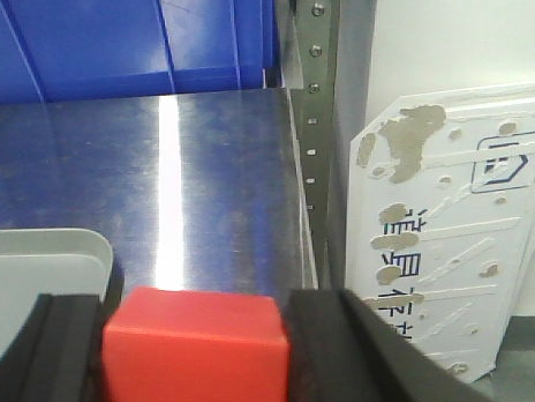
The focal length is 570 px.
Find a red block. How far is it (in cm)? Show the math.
Location: (195, 362)
Endpoints: (104, 379), (285, 384)
Apparent size = sqrt((285 - 104)^2 + (384 - 379)^2) = 181 px
Real size: about 3.2 cm
Depth = focal length * real size / apparent size = 570 * 3.2 / 181 = 10.1 cm
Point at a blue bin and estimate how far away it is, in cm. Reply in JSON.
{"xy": [153, 5], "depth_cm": 48.9}
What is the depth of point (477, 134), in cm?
80.7
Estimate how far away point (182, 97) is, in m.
0.540
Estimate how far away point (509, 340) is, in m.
1.144
